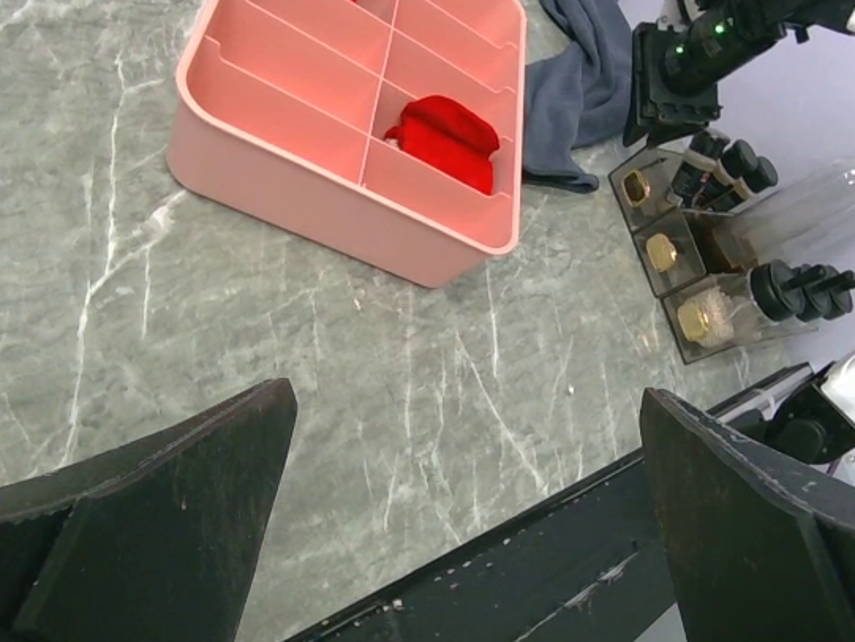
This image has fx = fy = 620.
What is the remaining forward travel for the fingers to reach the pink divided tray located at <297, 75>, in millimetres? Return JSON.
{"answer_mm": 344}

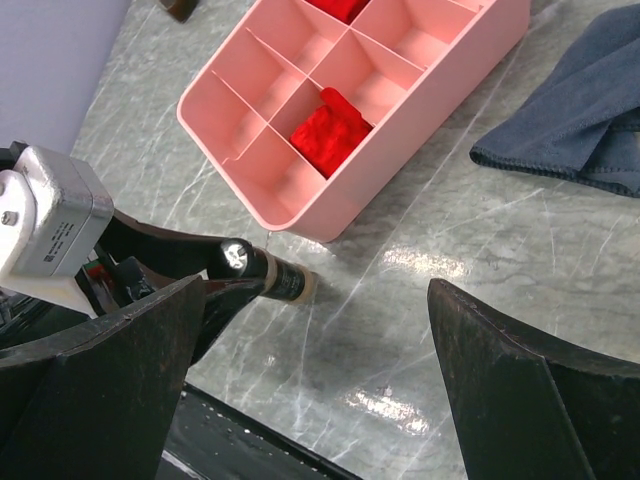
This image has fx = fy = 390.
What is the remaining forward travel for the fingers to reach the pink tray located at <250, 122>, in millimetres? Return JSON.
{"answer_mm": 339}

